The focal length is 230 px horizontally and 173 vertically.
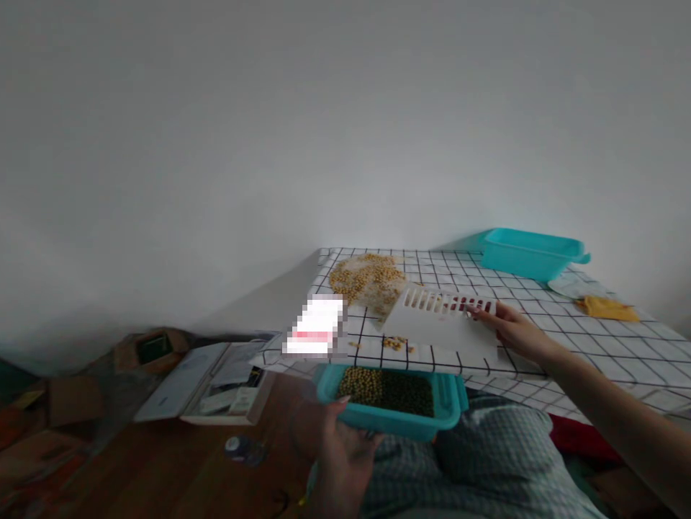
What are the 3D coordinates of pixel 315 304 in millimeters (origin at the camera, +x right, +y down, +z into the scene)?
(-53, 110, 423)

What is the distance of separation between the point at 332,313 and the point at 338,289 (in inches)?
3.98

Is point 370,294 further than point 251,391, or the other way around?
point 251,391

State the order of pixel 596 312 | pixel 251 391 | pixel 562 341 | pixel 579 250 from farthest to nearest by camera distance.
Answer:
pixel 251 391, pixel 579 250, pixel 596 312, pixel 562 341

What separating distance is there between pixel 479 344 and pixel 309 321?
27.8 centimetres

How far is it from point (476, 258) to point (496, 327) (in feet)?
1.164

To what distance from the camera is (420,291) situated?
364 mm

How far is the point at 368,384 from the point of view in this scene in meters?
0.396

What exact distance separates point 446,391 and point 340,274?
34.8cm

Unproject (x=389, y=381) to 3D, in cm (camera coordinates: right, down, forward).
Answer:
(8.0, 29.3, 40.1)

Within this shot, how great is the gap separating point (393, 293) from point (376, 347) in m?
0.140

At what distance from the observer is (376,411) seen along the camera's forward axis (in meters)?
0.290

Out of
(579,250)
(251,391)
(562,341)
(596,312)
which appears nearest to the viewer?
(562,341)

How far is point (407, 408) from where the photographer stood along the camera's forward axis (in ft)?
1.139

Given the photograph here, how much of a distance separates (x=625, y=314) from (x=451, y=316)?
1.137 ft

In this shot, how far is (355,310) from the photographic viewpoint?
0.440 m

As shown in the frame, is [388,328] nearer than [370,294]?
Yes

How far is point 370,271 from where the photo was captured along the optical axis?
1.767 ft

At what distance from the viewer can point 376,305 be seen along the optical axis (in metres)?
0.435

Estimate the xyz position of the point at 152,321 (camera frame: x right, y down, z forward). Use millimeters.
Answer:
(-955, 412, 1231)

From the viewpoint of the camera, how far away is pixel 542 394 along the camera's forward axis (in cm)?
37.6

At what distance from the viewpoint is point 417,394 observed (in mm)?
374
